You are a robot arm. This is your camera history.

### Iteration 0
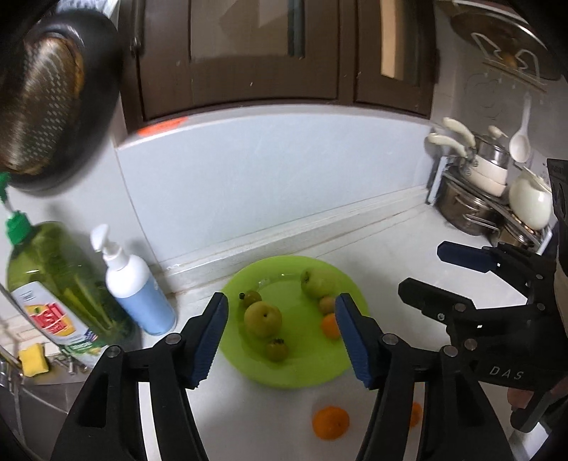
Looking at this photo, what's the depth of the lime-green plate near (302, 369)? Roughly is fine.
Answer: 23 cm
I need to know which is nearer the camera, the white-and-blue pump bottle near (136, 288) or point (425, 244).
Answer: the white-and-blue pump bottle near (136, 288)
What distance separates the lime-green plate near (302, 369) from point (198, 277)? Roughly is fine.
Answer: 22 cm
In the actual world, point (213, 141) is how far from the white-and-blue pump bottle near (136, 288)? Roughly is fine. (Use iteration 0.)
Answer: 20 cm
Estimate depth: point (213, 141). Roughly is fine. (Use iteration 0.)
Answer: 25 cm

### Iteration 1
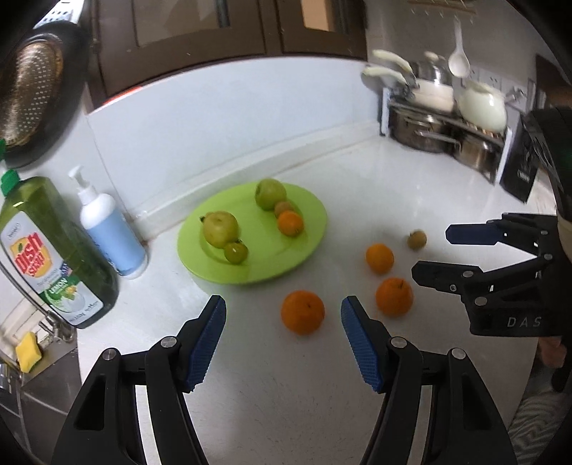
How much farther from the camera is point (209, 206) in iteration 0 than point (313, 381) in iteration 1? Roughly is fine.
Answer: 13 cm

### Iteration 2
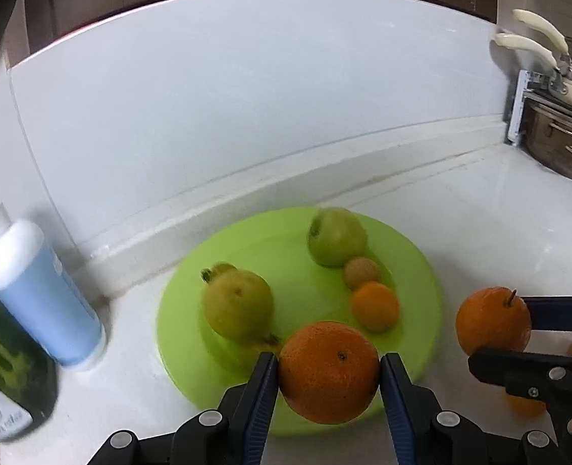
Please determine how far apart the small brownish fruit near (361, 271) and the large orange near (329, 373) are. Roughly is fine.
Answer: 14 cm
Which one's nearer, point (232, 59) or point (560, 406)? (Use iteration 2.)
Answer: point (560, 406)
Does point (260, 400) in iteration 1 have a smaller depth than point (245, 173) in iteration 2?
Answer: yep

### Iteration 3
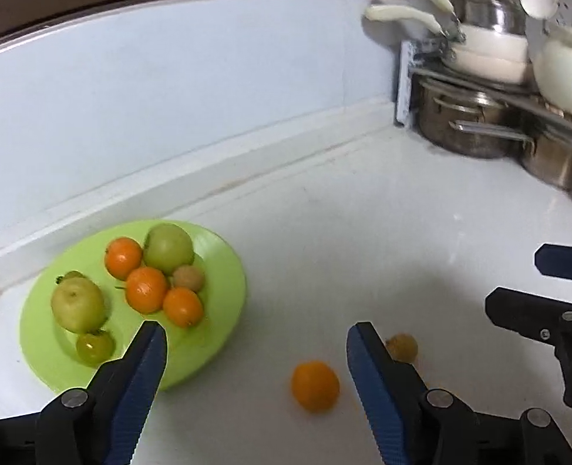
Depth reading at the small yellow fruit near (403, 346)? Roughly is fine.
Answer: 25 cm

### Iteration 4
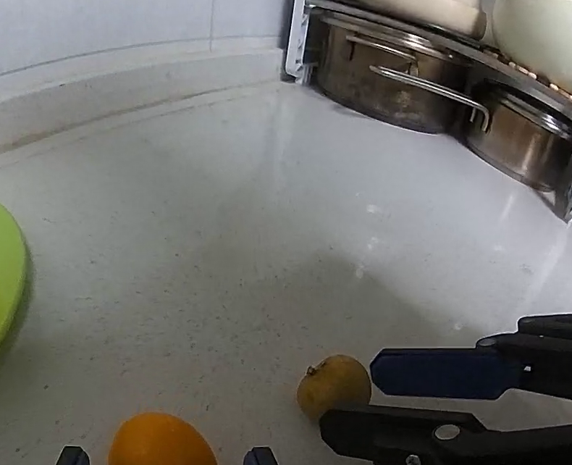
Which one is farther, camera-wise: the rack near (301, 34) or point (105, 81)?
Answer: the rack near (301, 34)
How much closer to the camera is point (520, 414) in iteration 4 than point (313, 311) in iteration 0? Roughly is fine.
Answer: 11 cm
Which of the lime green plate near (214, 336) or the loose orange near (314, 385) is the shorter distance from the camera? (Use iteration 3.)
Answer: the loose orange
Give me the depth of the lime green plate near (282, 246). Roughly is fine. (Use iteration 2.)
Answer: 29 cm
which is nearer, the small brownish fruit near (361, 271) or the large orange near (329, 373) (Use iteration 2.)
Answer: the large orange
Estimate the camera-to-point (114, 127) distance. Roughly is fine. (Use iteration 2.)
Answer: 23 cm
